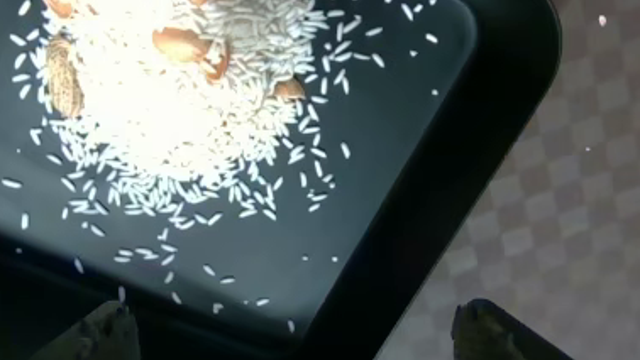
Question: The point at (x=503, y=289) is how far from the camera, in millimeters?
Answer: 246 mm.

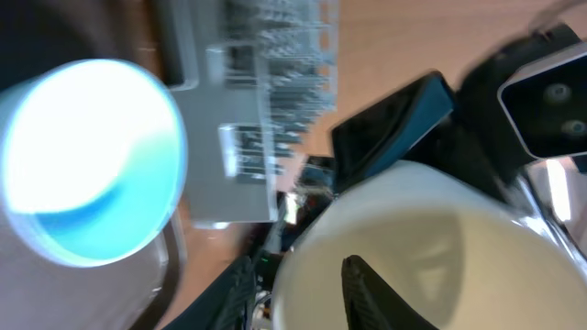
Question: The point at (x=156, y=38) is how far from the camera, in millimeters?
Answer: 263 mm.

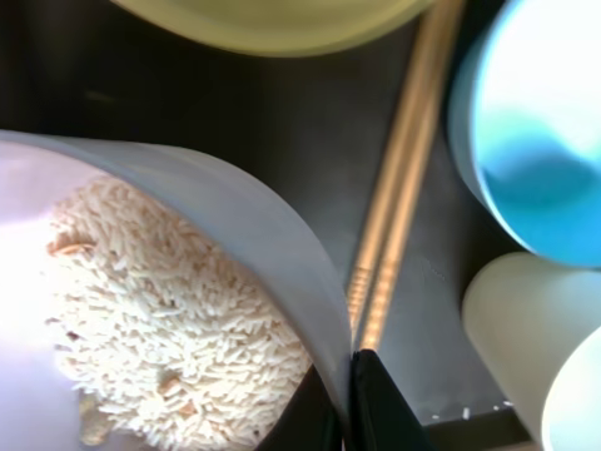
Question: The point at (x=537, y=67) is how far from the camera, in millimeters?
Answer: 174 mm.

